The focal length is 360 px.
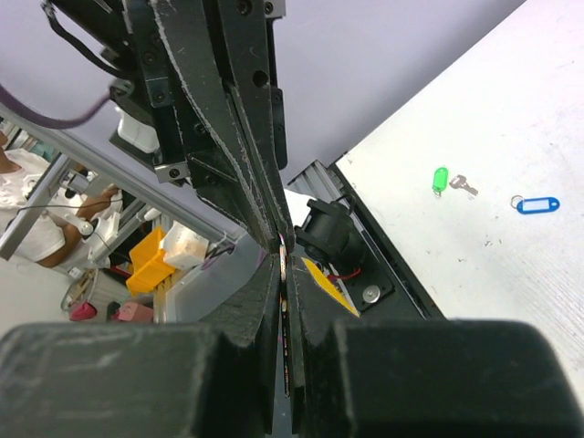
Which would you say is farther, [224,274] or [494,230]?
[224,274]

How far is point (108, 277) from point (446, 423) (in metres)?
2.870

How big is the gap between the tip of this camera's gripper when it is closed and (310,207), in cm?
39.2

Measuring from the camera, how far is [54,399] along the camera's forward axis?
0.029 metres

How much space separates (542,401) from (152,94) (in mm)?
192

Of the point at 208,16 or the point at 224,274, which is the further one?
the point at 224,274

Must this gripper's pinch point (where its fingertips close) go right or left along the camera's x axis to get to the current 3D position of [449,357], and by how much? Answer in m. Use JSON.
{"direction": "right", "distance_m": 0.017}

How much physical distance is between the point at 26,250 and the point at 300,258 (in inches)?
56.64

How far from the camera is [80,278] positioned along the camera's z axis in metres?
2.606

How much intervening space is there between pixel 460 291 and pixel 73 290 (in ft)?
9.066

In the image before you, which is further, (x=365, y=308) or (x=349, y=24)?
(x=349, y=24)

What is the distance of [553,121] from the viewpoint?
52.8 cm

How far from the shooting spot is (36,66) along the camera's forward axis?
1.881 ft

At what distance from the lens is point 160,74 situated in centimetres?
17.6

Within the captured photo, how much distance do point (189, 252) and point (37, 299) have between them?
6.742 feet

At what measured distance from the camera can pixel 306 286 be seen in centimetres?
10.5

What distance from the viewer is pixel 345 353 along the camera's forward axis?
35mm

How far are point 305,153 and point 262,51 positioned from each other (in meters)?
0.657

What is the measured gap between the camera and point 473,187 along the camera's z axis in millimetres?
559

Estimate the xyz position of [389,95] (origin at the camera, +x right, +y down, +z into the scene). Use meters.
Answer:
(0.216, -0.267, 0.780)

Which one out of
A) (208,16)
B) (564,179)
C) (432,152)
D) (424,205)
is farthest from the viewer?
(432,152)

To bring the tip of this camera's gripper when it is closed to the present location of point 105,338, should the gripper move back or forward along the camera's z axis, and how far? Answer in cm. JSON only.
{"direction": "back", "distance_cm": 11.7}

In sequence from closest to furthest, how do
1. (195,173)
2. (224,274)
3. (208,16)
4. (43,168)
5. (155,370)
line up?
(155,370), (208,16), (195,173), (224,274), (43,168)

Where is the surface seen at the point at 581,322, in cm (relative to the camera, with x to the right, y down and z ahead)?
(32.4, 11.6, 39.4)

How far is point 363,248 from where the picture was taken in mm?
608

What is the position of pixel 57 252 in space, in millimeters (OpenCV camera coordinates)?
(-853, 127, 1306)

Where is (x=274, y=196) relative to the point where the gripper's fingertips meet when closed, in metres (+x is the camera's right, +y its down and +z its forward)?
(-0.004, -0.028, 0.007)
